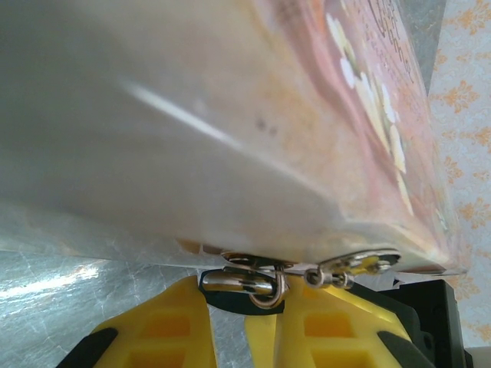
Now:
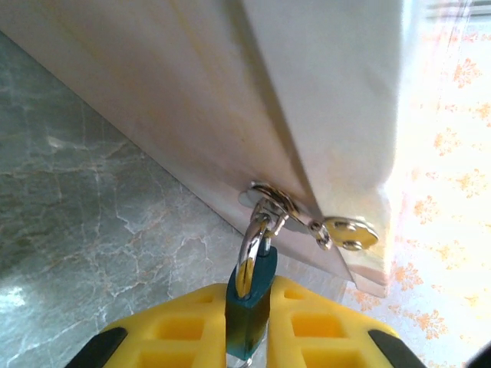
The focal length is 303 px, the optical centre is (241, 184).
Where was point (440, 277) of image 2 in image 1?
out of view
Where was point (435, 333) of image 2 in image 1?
out of view
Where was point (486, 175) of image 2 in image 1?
out of view
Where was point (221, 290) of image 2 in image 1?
on the gripper
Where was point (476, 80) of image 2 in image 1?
out of view
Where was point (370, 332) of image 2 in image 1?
on the gripper
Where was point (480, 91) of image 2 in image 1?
out of view
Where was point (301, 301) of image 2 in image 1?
on the gripper
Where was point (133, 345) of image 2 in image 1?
on the gripper
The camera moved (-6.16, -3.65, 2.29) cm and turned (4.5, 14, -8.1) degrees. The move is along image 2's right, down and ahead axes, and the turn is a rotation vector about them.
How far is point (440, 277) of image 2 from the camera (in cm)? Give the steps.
Same point in image 1: out of view, so can't triangulate
Depth ≈ 58.2 cm
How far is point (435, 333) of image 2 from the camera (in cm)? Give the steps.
Same point in image 1: out of view, so can't triangulate
Depth ≈ 57.7 cm
